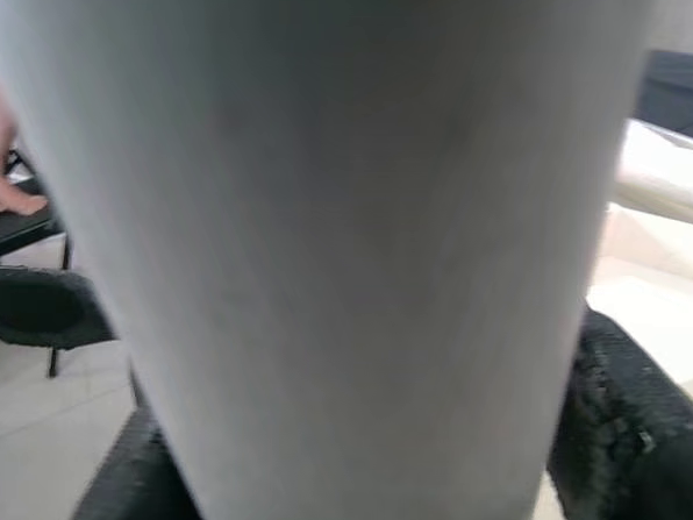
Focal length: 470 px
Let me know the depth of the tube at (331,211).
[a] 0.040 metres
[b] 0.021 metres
a
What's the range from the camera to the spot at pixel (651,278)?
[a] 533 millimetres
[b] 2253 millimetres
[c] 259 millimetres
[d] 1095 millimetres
c
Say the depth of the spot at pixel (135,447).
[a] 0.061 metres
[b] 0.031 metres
a
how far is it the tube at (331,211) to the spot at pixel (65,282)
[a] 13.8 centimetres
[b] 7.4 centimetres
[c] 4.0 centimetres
a
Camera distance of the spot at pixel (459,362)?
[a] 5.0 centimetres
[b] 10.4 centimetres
a
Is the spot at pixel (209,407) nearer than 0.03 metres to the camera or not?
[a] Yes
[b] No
b
